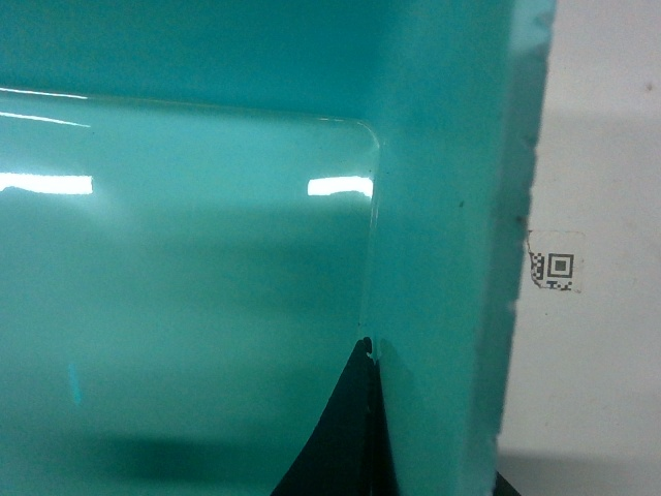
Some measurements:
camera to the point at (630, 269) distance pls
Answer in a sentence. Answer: The camera is 13.3 cm from the point at (630, 269).
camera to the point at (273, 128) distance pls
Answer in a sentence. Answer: The camera is 13.3 cm from the point at (273, 128).
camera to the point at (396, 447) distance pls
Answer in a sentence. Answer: The camera is 8.0 cm from the point at (396, 447).
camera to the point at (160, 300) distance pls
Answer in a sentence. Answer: The camera is 14.0 cm from the point at (160, 300).
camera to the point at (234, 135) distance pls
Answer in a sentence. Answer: The camera is 13.3 cm from the point at (234, 135).
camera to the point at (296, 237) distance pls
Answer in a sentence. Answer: The camera is 13.5 cm from the point at (296, 237).
